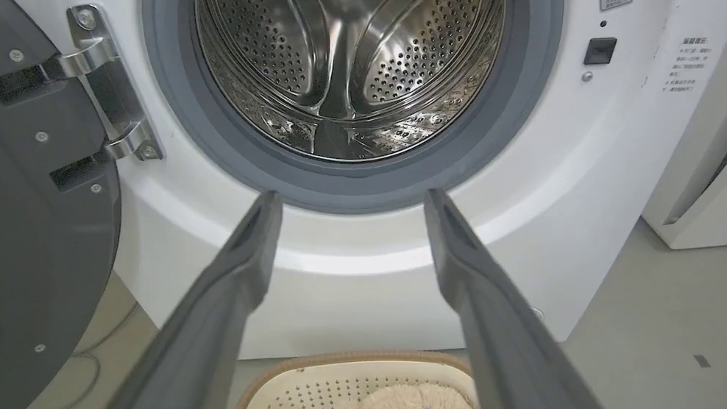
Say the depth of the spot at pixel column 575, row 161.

approx. 355 mm

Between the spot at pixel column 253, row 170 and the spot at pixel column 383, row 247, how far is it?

approx. 178 mm

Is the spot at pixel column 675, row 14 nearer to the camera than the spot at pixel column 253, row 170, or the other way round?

the spot at pixel column 675, row 14

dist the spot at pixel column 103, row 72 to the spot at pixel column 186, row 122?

approx. 74 mm

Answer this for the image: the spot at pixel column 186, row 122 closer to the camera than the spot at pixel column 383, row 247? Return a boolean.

true

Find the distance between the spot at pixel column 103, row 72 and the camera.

approx. 284 mm

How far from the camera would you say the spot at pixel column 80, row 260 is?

approx. 305 mm

